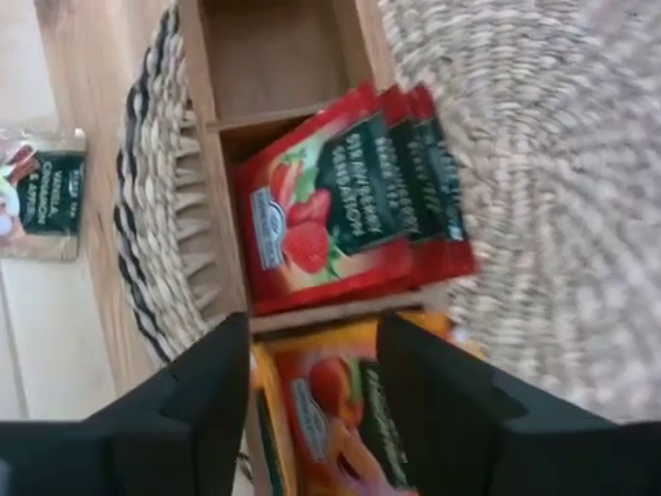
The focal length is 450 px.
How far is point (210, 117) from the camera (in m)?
0.172
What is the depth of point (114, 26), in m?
0.237
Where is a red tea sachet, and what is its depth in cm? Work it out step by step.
Location: (327, 243)
Edge pixels: (302, 124), (335, 298)
Apparent span = sqrt((335 - 302)^2 + (298 - 124)^2) = 177 px
True span: about 6.6 cm
Distance = focal length * true span / apparent span = 450 * 6.6 / 177 = 16.8 cm
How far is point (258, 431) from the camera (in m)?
0.152
